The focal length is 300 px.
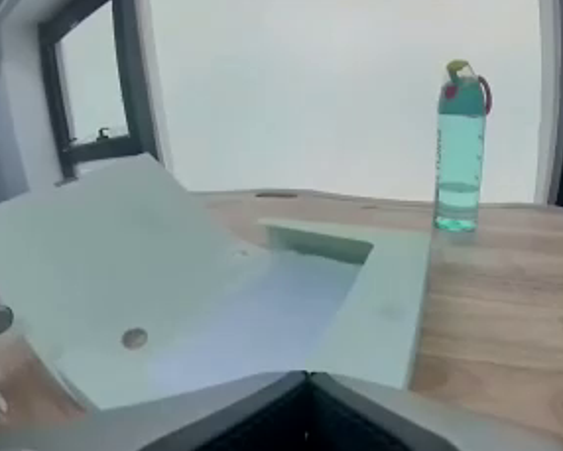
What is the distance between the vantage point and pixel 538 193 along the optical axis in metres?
0.717

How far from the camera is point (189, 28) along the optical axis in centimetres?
108.4

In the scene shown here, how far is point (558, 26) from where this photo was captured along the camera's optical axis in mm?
512

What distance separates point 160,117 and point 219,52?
45.2 cm

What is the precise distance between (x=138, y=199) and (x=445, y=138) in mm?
485

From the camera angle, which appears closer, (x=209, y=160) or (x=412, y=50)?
(x=412, y=50)

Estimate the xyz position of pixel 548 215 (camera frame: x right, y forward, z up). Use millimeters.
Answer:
(526, 455, 20)

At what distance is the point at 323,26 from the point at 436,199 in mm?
730

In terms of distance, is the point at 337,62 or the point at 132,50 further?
the point at 132,50

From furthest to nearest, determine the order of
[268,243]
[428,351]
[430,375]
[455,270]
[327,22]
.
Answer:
[327,22], [268,243], [455,270], [428,351], [430,375]

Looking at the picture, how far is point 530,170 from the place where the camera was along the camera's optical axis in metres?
0.716

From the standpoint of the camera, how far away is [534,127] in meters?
0.668

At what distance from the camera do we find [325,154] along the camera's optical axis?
1.024 meters

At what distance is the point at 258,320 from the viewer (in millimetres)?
297

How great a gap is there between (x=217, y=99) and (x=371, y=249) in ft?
3.461

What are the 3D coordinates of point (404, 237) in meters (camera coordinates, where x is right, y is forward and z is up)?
(0.140, 0.319, -0.013)

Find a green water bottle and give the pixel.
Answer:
[461, 146]

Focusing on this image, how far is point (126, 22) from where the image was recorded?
1.123m
